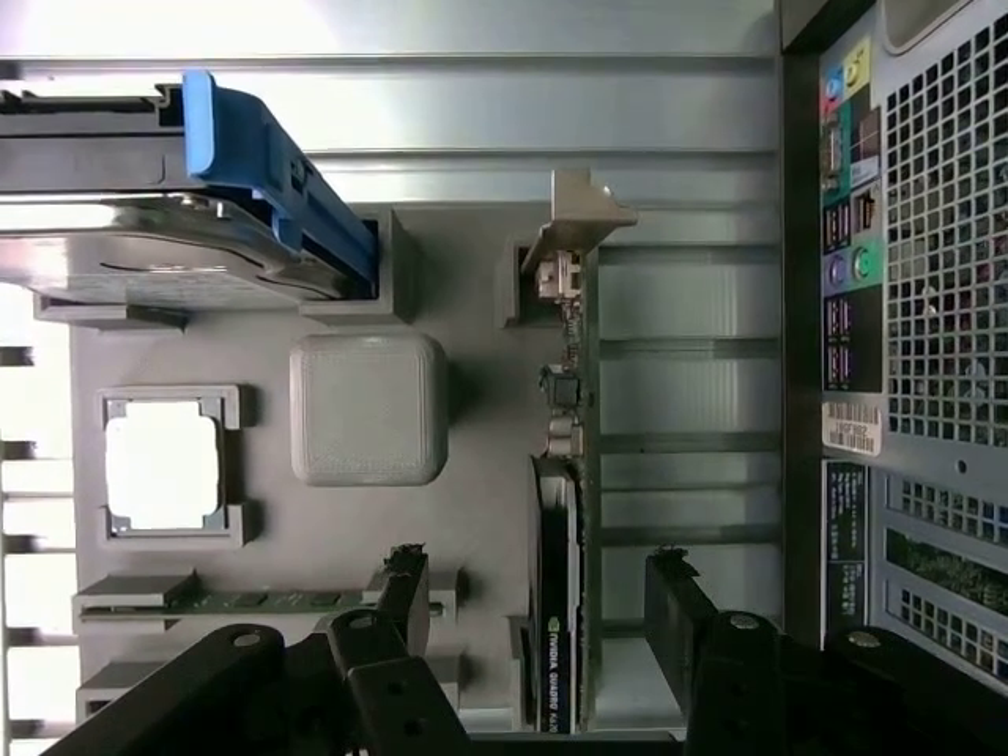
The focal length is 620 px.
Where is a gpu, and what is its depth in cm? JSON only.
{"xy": [555, 520], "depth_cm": 18.3}
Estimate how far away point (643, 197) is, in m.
0.260
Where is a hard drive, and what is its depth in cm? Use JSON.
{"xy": [158, 238], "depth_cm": 11.8}
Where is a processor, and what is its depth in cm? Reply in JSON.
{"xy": [164, 462], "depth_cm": 24.1}
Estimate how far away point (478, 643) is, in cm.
25.9
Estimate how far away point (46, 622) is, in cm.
26.6
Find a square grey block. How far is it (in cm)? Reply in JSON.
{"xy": [367, 405], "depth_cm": 11.6}
